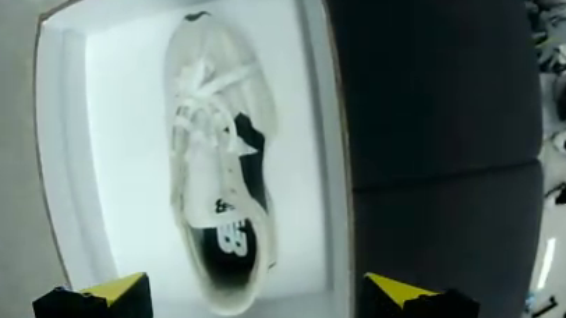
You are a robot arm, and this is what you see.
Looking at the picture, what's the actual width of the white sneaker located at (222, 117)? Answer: The real width of the white sneaker located at (222, 117) is roughly 3.3 in.
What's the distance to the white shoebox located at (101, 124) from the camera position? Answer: In camera coordinates, the white shoebox located at (101, 124) has a depth of 13.0 in.
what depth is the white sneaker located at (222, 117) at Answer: The z-distance from the camera to the white sneaker located at (222, 117) is 9.5 in.
